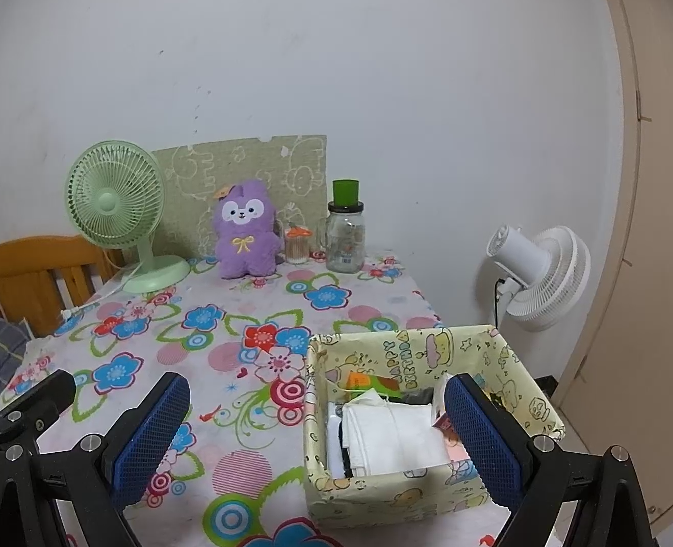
> Depth reading at the surface at (352, 500)?
~15.1 cm
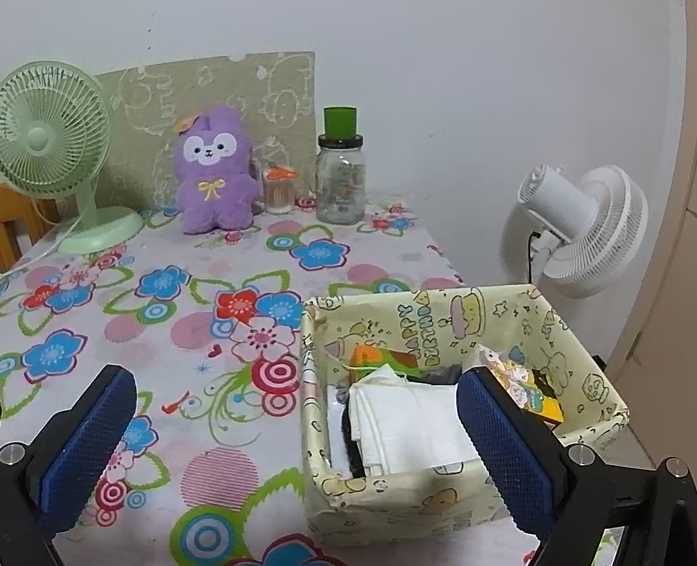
> Depth reading at the surface at (495, 393)?
~9.9 cm
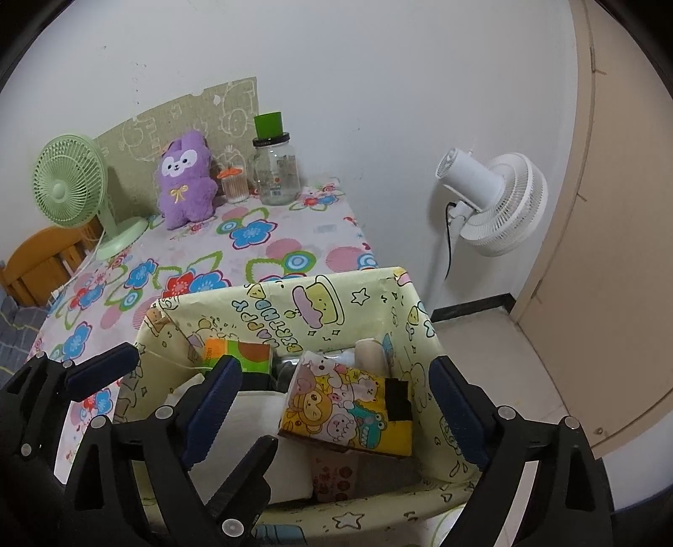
> Depth reading at the surface at (126, 184)?
~49.6 cm
